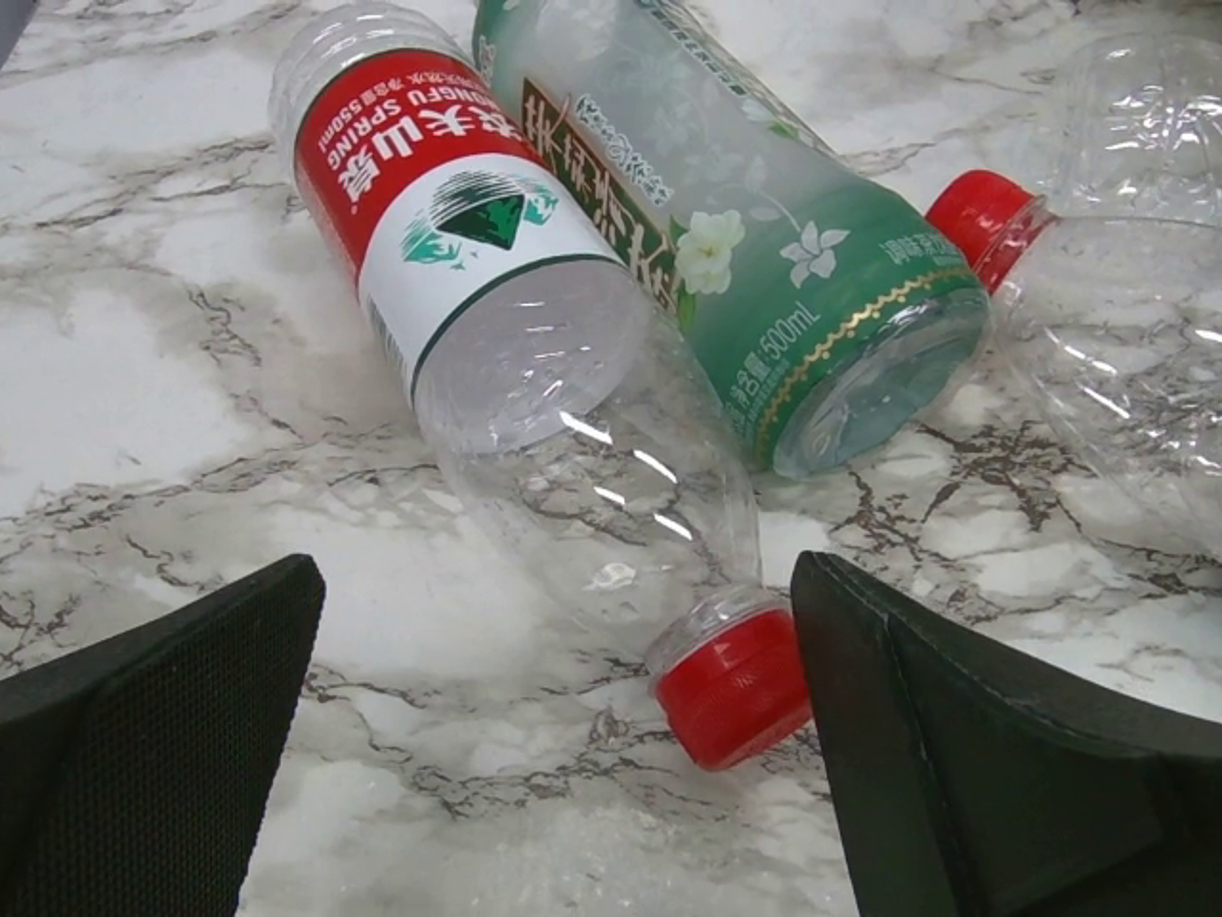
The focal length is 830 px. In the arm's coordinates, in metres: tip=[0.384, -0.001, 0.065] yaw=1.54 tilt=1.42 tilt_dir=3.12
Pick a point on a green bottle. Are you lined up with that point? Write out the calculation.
Green bottle: pixel (820, 291)
Going straight down, the gripper lands at: (580, 668)
Gap right in the image ≈ 0.054 m
Gap up in the image ≈ 0.057 m
Image right, in the arm's axes = (cos(yaw), sin(yaw)) = (cos(1.54), sin(1.54)) = (0.031, 1.000)
Image up, in the arm's axes = (-sin(yaw), cos(yaw)) = (-1.000, 0.031)
Move = gap right · image right + gap up · image up = 0.054 · (0.031, 1.000) + 0.057 · (-1.000, 0.031) = (-0.055, 0.056) m
Goal = tip + move = (0.384, -0.001) + (-0.055, 0.056) = (0.329, 0.055) m
Distance to move = √((-0.055)² + 0.056²) = 0.078 m
Lined up (within 0.02 m)? 0.078 ≥ 0.02, so no
